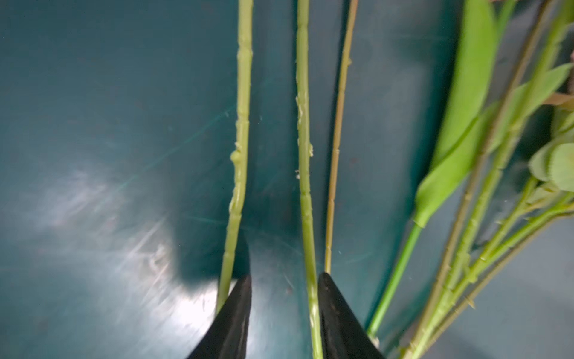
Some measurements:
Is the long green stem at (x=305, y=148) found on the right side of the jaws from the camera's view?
yes
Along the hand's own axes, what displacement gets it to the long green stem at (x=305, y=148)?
right: 10 mm, up: 56 mm, forward: 26 mm
